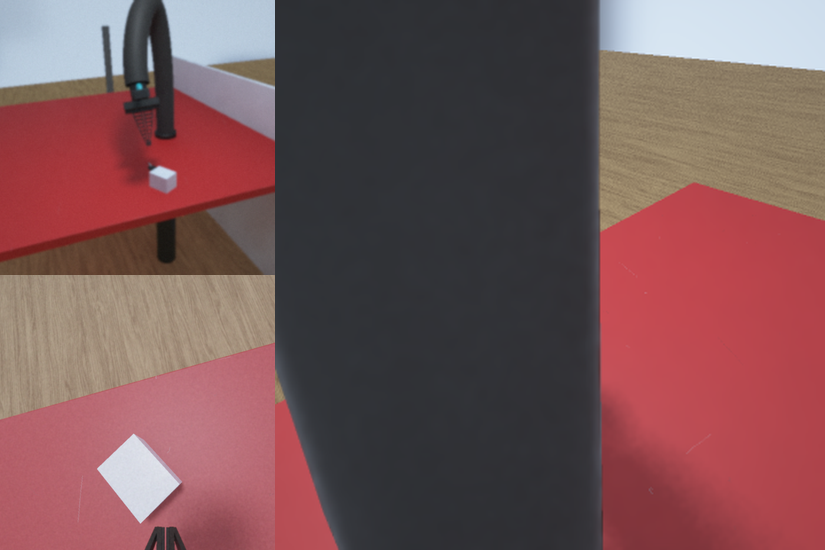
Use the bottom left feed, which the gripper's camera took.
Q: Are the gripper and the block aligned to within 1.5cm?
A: no
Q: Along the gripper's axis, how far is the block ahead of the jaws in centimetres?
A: 8.1cm
